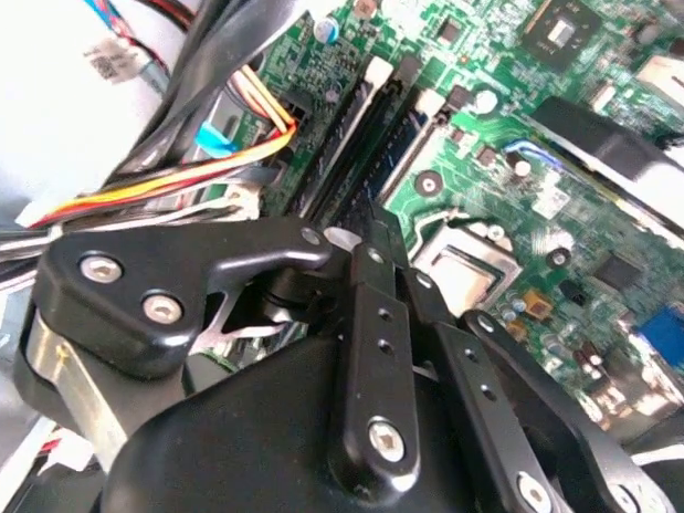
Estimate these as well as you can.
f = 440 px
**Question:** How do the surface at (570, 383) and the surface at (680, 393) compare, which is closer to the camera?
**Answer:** the surface at (680, 393)

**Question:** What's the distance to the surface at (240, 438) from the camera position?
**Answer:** 0.063m

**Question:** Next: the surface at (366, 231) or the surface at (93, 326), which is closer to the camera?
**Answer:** the surface at (93, 326)

